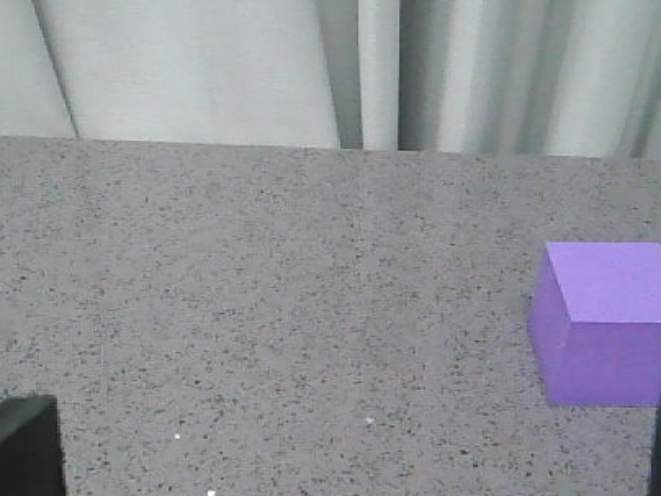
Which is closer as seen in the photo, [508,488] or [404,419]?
[508,488]

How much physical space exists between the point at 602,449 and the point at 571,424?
0.062 ft

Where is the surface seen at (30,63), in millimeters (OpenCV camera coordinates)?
(-209, -129, 569)

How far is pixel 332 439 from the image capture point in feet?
1.285

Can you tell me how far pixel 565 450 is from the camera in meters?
0.385

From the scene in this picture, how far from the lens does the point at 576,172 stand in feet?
1.895

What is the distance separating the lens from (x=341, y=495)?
1.203 ft

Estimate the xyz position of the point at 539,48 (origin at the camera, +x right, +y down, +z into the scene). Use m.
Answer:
(0.155, -0.148, 0.597)

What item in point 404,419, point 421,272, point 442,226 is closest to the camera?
point 404,419

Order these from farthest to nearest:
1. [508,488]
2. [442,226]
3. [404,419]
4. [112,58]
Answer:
[112,58] → [442,226] → [404,419] → [508,488]

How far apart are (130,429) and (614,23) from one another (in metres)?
0.405

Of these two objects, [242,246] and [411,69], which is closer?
[242,246]

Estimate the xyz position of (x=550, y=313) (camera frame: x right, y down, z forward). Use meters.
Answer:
(0.112, 0.033, 0.406)

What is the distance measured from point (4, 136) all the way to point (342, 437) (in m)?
0.375

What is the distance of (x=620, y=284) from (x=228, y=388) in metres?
0.205

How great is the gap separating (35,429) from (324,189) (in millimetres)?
477

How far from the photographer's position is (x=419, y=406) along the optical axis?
40.8 cm

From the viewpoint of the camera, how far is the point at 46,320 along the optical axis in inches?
17.98

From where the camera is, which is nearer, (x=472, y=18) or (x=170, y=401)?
(x=170, y=401)

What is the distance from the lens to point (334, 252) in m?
0.505

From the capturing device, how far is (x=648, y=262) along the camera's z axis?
1.327 feet

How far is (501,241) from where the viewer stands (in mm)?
516

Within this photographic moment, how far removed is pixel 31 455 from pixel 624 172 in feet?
1.814
